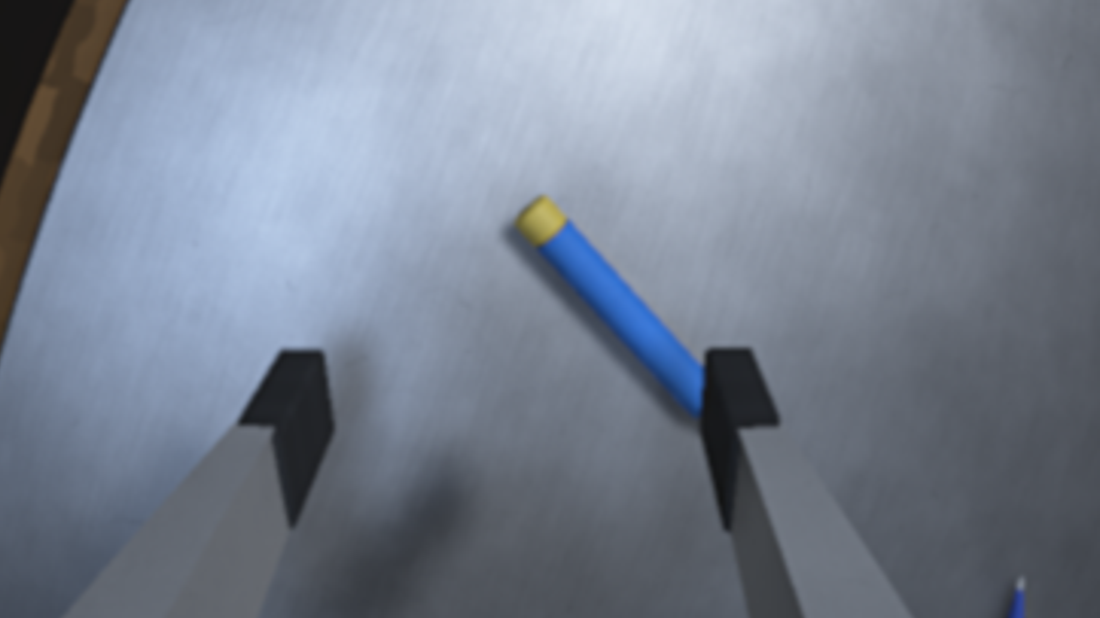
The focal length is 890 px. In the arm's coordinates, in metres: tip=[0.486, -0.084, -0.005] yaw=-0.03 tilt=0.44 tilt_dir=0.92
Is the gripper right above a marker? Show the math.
Marker: at (613, 299)
Going straight down, the gripper lands at: (451, 343)
Error right in the picture ≈ 0.044 m
Error up in the picture ≈ 0.012 m
Picture right, in the arm's axes = (cos(yaw), sin(yaw)) = (cos(-0.03), sin(-0.03)) = (1.000, -0.030)
Picture up, in the arm's axes = (-sin(yaw), cos(yaw)) = (0.030, 1.000)
Move = error right * picture right + error up * picture up = 0.044 * (1.000, -0.030) + 0.012 * (0.030, 1.000) = (0.044, 0.011) m
Target = tip + move = (0.486, -0.084) + (0.044, 0.011) = (0.530, -0.073) m
Distance to move = sqrt(0.044^2 + 0.011^2) = 0.045 m
Lined up (within 0.02 m)? 0.045 >= 0.02, so no
